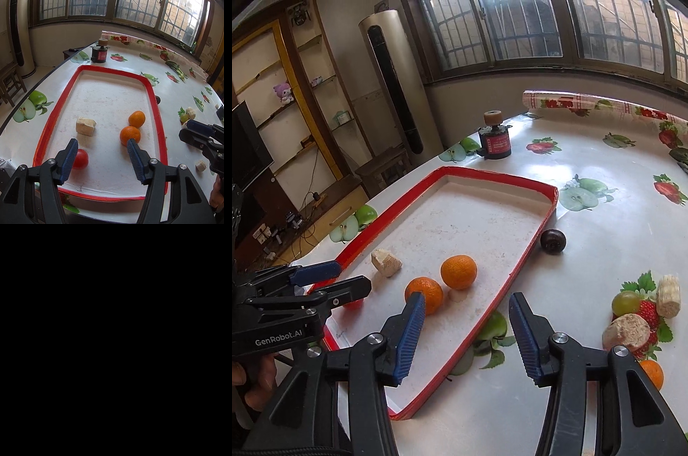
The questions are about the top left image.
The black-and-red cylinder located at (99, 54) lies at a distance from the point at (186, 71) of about 62 centimeters.
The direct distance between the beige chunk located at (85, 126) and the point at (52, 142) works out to 7 centimeters.
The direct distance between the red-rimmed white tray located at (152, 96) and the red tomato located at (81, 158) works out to 22 centimeters.
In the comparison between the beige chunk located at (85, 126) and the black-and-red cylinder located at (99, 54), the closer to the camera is the beige chunk.
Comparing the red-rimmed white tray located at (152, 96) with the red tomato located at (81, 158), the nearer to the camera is the red tomato.
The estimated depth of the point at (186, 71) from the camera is 57 centimeters.
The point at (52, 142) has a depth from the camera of 16 centimeters.
